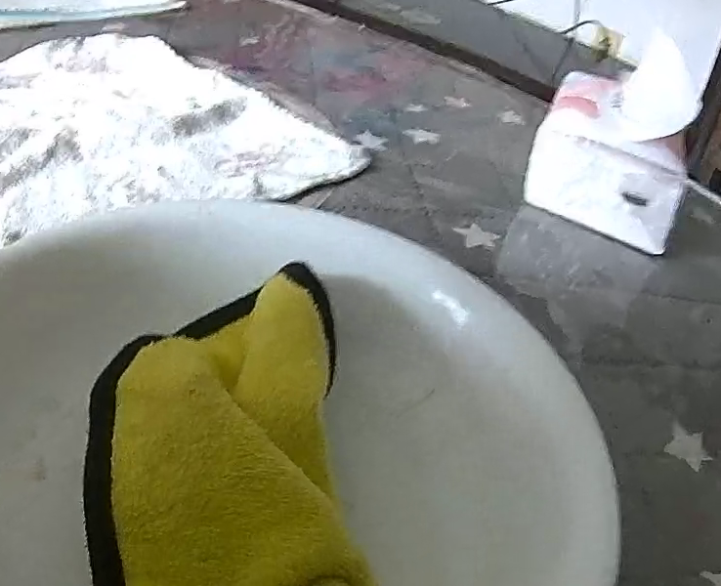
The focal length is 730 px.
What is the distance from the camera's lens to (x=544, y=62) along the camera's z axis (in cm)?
200.3

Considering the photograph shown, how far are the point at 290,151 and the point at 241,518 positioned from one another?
30.9cm

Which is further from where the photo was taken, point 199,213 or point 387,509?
point 199,213

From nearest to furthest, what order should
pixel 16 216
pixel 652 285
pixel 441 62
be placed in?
pixel 16 216 < pixel 652 285 < pixel 441 62

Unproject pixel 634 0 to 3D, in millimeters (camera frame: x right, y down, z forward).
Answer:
(871, -963, 2084)

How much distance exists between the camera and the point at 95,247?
0.859ft

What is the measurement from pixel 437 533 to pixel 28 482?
0.13 metres

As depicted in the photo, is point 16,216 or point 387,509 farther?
point 16,216

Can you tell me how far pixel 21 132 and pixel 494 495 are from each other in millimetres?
338

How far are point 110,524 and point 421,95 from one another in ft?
1.47

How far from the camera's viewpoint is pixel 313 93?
50.0 centimetres

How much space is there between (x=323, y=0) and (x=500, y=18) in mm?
591

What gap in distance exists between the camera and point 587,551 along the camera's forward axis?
7.32 inches

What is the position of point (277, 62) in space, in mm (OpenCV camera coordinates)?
(-60, -181, 546)

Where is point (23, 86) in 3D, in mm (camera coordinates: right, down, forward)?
(-231, -156, 466)

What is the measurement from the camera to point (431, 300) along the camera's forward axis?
26.8 centimetres

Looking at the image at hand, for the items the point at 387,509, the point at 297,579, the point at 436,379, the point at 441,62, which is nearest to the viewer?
the point at 297,579

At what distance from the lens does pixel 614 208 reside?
1.309 feet

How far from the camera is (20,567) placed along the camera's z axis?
0.612 ft

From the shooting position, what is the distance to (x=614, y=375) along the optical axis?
0.31m

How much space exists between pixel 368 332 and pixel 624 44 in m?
2.26

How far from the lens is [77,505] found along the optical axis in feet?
0.68

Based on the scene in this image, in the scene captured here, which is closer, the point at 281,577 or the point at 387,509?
the point at 281,577
